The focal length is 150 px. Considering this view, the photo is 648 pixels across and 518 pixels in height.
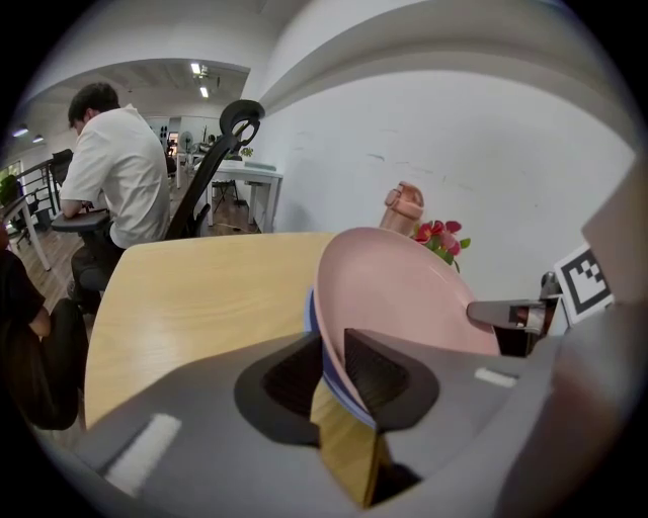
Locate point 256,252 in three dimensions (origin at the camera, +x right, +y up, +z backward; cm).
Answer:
(-11.9, 0.7, -24.9)

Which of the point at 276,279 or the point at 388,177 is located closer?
the point at 276,279

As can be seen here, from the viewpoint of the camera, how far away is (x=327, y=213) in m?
0.67

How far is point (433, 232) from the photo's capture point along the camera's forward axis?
228 mm

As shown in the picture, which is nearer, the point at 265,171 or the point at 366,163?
the point at 366,163

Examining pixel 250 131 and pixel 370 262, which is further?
pixel 250 131

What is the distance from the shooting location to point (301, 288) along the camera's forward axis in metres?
0.21

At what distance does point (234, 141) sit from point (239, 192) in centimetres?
227.1

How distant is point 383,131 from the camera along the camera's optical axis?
39.6 centimetres

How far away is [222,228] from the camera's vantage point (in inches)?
63.04

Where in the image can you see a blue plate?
(339, 394)

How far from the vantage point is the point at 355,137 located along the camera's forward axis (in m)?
0.49

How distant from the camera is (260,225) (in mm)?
1606

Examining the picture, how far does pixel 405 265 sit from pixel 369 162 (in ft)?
1.41

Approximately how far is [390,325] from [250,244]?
0.841ft

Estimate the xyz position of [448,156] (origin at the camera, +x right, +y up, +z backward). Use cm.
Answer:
(30.0, 24.6, -27.1)

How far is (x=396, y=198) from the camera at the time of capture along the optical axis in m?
0.29

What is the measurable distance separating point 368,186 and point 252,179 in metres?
0.86
